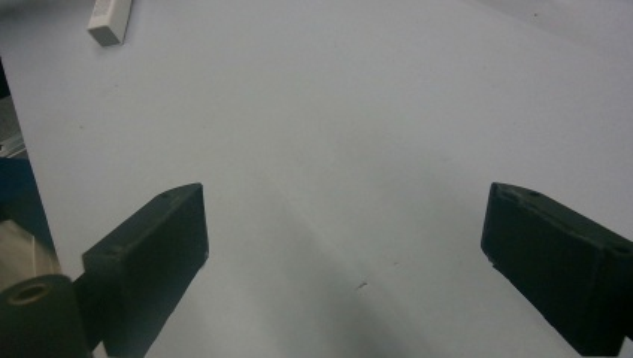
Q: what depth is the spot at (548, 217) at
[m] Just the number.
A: 0.075
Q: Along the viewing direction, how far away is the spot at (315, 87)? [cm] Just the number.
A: 21.9
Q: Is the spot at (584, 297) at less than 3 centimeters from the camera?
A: Nope
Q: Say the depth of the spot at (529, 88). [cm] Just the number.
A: 19.5
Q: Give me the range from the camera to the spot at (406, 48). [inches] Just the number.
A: 8.9
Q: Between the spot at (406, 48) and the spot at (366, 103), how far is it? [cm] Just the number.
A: 5.8
